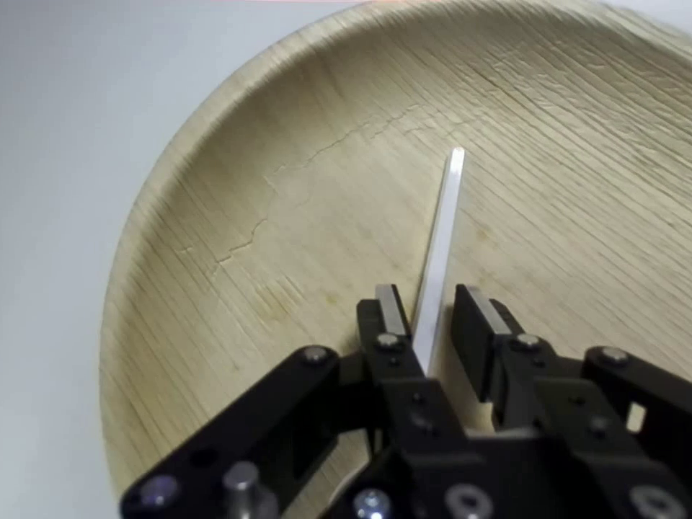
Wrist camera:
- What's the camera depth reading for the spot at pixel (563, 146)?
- About 18.3 cm
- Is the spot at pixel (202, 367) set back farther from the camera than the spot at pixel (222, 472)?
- Yes
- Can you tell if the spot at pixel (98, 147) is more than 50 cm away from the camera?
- No
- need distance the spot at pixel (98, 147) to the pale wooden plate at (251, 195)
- About 8.0 cm
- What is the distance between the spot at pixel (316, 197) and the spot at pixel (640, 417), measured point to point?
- About 12.5 cm
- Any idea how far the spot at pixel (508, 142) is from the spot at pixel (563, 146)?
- About 1.8 cm
